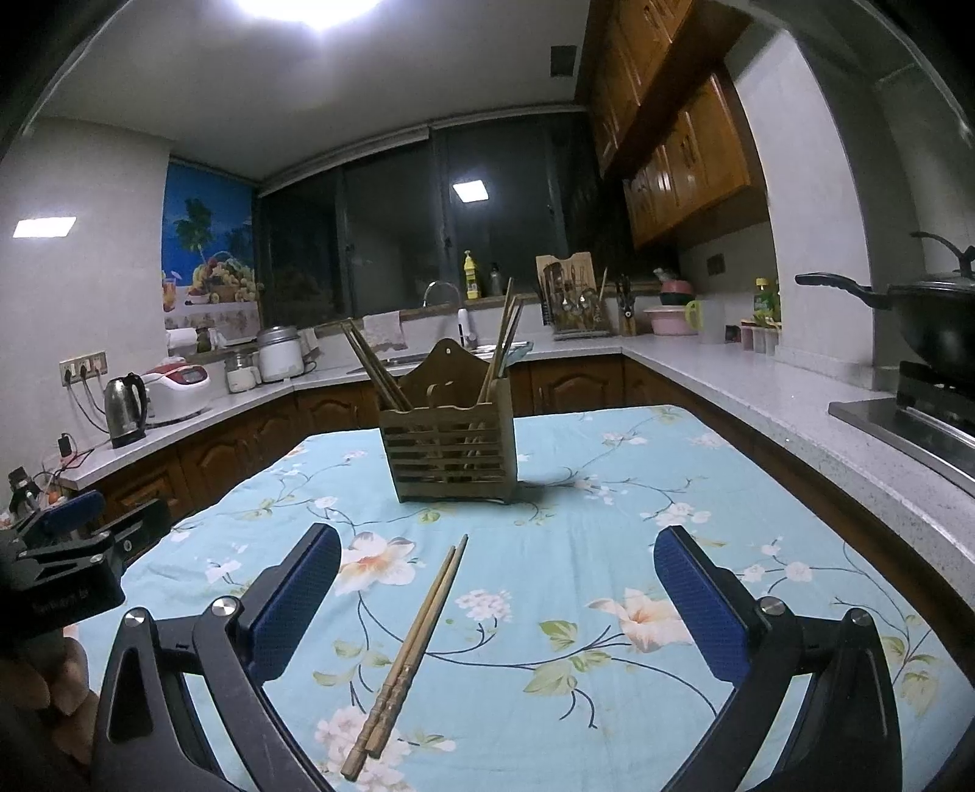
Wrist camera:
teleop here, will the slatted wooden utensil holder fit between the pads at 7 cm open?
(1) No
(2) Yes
1
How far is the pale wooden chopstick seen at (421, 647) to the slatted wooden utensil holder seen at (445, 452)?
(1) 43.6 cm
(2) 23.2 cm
2
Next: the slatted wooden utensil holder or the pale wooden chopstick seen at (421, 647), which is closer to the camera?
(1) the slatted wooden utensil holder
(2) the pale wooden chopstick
2
